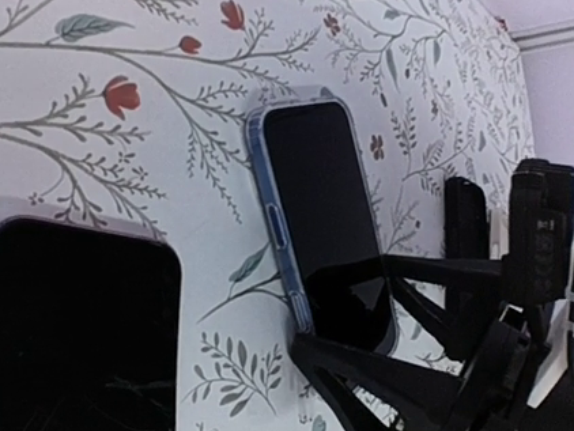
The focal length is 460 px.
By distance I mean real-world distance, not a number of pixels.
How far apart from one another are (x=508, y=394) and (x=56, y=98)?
0.658ft

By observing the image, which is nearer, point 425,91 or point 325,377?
point 325,377

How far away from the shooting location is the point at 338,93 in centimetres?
25.9

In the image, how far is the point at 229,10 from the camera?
0.659 feet

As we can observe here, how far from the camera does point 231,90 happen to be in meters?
0.198

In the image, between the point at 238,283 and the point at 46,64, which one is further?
the point at 238,283

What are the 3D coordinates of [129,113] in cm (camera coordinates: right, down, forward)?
(-5.7, -3.8, 16.1)

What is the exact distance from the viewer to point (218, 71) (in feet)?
0.634

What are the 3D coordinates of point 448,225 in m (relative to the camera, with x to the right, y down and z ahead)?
(0.128, 0.007, 0.353)

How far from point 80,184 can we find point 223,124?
7.0cm

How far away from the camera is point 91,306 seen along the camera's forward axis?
0.447 ft

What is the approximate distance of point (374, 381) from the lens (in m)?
0.175

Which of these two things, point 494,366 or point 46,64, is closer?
point 46,64

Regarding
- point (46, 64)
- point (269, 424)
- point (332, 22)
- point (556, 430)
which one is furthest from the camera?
point (332, 22)

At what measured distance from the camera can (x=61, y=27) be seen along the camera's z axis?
14.1 centimetres

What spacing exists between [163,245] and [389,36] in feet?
0.787

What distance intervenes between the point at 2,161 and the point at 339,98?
0.183 metres

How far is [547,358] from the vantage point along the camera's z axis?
170mm

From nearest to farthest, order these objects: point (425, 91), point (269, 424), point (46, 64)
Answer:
1. point (46, 64)
2. point (269, 424)
3. point (425, 91)

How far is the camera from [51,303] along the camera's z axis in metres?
0.126

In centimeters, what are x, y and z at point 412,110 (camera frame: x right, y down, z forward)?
(9.2, -7.8, 32.7)

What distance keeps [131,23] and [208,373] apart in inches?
5.53

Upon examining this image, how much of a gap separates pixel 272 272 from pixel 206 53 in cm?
10.1
